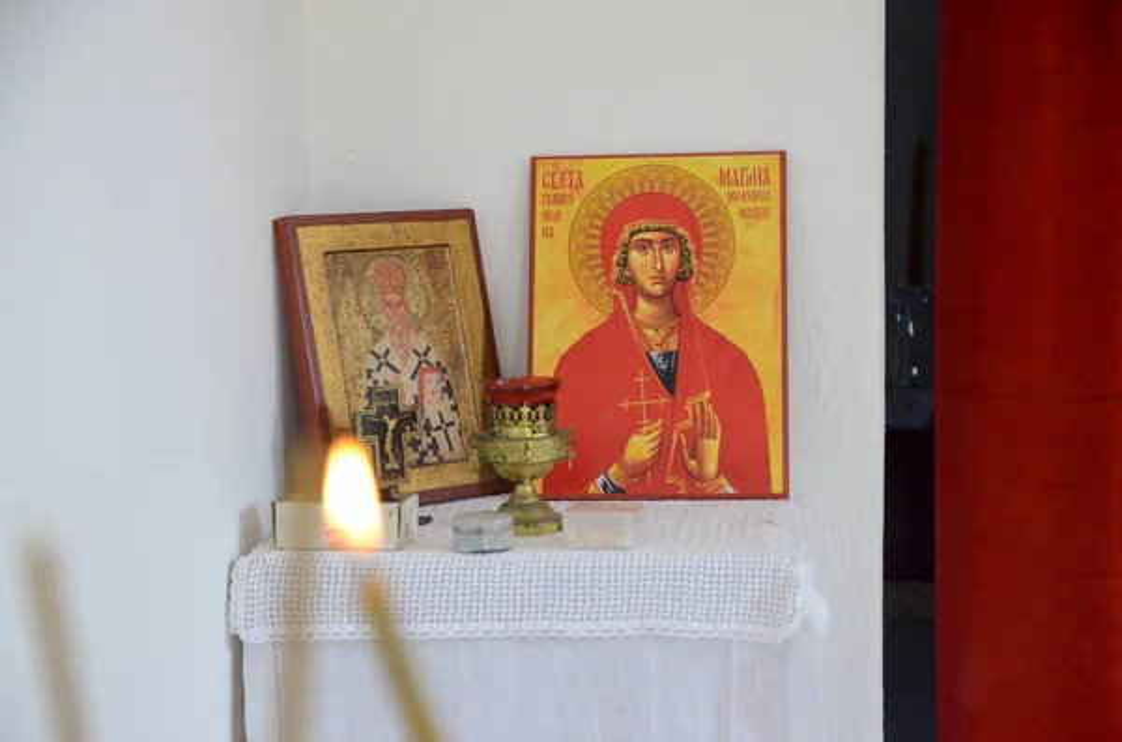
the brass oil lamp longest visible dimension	0.4 ft.
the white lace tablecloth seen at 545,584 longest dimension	1.5 ft.
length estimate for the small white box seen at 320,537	0.4 ft.
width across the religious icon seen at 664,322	0.7 ft.
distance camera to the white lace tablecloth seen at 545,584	5.1 ft.
